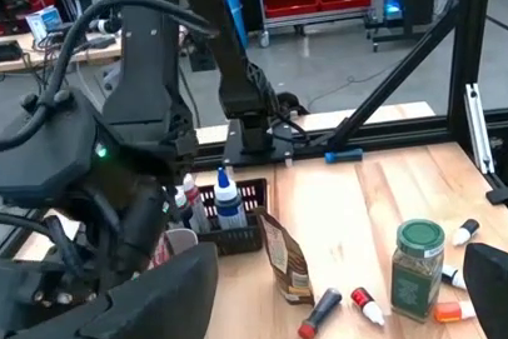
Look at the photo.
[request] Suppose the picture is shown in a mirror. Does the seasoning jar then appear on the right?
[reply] No
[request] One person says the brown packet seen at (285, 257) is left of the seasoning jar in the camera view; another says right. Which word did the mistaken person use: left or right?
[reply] Right
